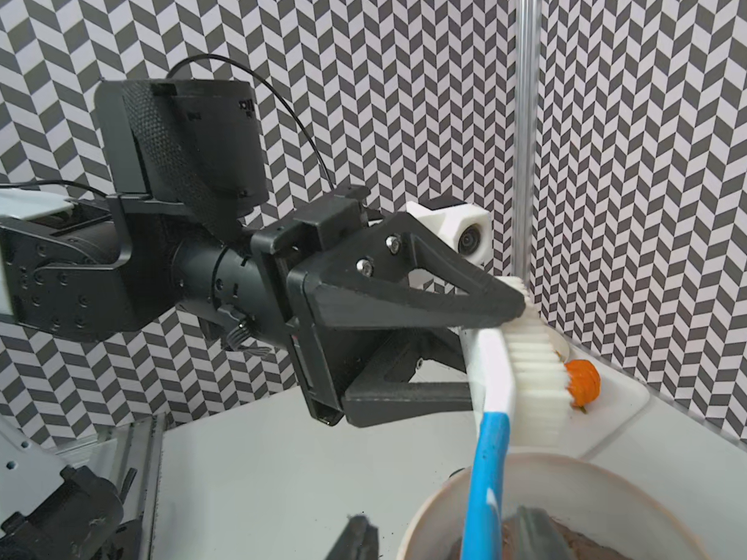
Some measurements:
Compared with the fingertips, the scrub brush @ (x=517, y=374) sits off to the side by 1.1 in right.
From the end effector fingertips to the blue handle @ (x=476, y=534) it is 0.5 in.
